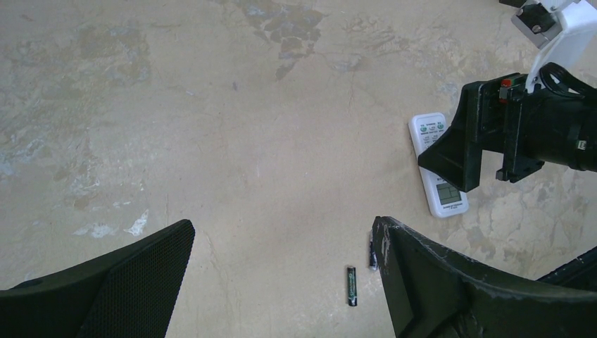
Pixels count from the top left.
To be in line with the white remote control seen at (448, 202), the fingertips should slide 0.187 m to the right.
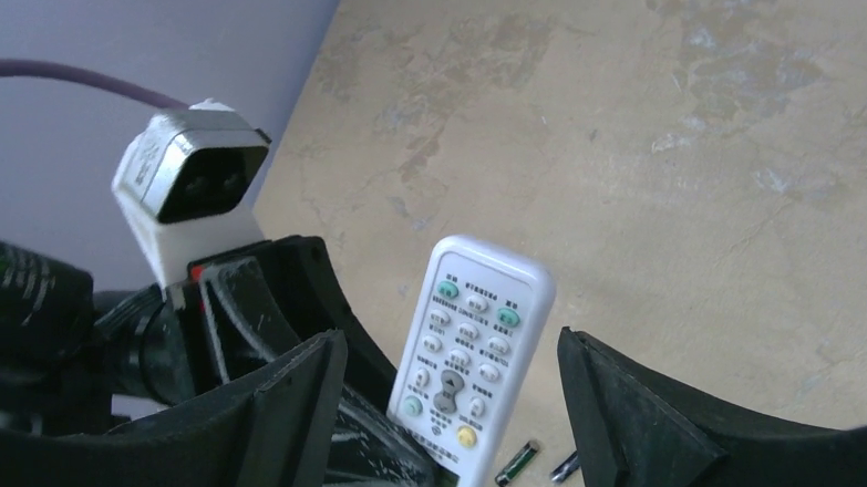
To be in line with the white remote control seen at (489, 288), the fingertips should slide 0.013 m to the right.
